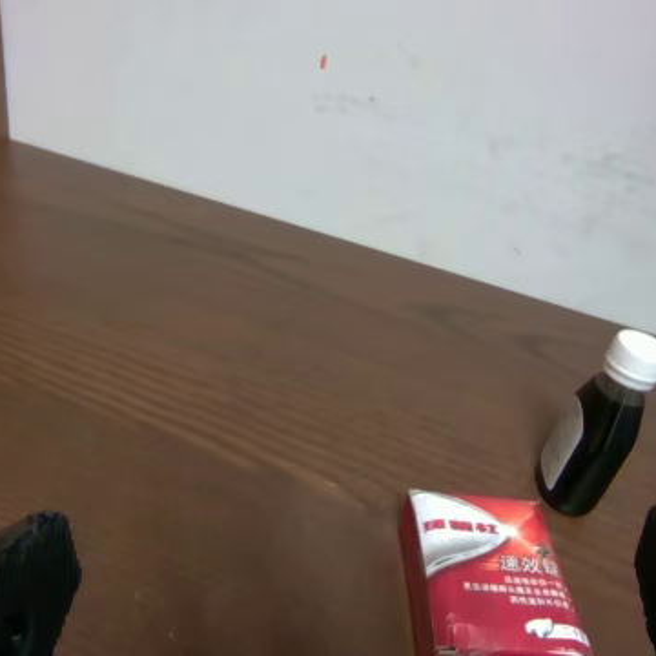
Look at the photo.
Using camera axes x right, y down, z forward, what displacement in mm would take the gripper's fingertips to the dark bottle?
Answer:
[142, 23, 233]
